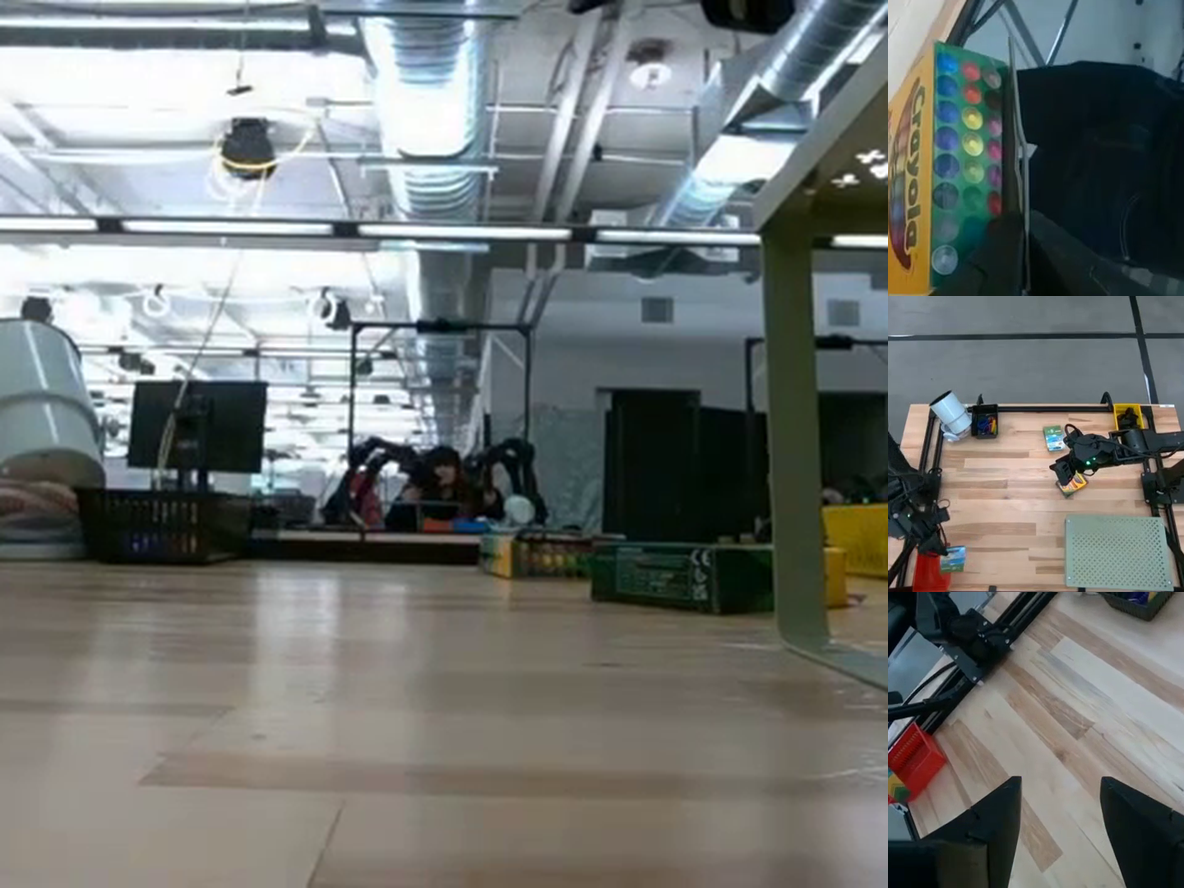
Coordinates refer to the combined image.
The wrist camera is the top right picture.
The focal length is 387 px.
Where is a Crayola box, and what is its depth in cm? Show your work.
Location: (926, 174)
Edge pixels: (913, 295), (943, 43)
Size in the image = sqrt((943 - 913)^2 + (295 - 43)^2) = 254 px
Physical size ≈ 7.1 cm
Distance from the camera = focal length * physical size / size in the image = 387 * 7.1 / 254 = 10.8 cm
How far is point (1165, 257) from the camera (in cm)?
62.8
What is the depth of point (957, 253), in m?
0.095
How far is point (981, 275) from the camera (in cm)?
6.8
